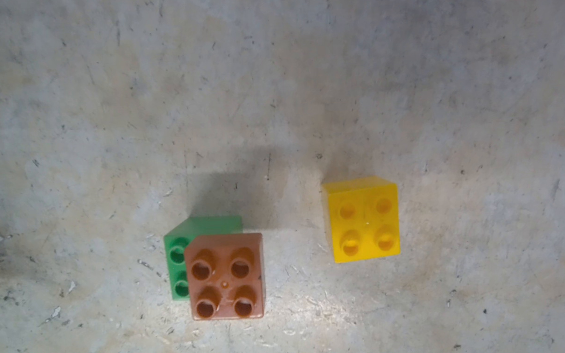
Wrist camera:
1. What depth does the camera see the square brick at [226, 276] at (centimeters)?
Roughly 12.9 cm
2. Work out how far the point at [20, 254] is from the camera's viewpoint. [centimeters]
Roughly 19.2 cm
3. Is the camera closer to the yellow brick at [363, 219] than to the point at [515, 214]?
Yes
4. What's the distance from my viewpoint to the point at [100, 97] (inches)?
Roughly 7.1 in
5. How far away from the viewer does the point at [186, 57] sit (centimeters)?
Roughly 17.7 cm
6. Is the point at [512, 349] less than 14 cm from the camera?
No
